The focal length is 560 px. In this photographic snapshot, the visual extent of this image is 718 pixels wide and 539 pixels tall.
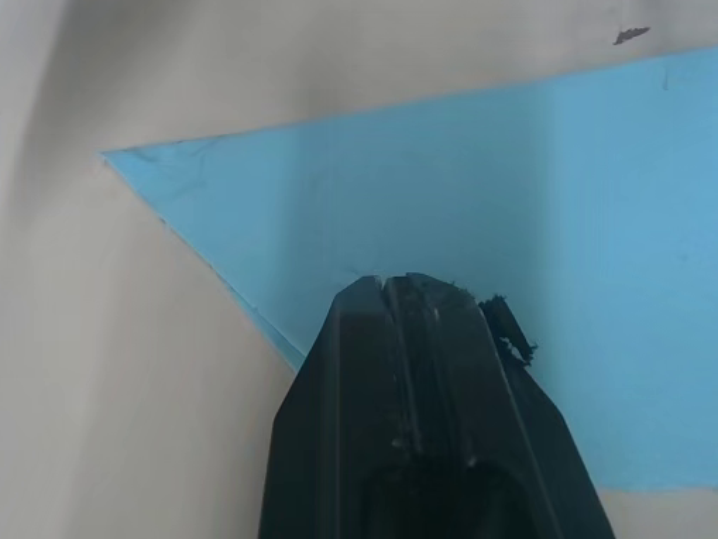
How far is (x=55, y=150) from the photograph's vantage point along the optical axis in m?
0.14

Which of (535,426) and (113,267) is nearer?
(535,426)

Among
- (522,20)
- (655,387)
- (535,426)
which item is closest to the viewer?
(535,426)

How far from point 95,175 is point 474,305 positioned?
0.10 m

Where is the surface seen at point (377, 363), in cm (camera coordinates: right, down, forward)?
(0.2, 1.1, 6.5)

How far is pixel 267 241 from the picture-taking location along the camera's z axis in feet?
0.36

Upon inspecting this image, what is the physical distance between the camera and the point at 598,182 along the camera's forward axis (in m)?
0.10

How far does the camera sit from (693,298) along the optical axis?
0.09 meters

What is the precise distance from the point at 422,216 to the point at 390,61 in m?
0.04

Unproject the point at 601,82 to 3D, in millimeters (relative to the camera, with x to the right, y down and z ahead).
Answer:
(47, -36, 105)

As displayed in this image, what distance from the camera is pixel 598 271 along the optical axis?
92mm

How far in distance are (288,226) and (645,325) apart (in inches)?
2.56

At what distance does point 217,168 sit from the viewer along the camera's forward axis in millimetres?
118

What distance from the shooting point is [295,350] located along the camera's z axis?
103 mm

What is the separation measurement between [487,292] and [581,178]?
0.03 m

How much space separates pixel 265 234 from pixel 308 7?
60 mm

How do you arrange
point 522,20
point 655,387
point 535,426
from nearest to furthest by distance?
point 535,426
point 655,387
point 522,20

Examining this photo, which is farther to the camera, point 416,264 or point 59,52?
point 59,52

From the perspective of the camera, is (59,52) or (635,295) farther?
(59,52)

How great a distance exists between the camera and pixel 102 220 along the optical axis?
0.416ft

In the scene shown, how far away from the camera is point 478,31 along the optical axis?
0.12m

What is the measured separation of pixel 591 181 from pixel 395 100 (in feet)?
0.14

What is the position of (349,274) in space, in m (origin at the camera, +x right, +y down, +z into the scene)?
(-0.002, 0.001, 0.103)
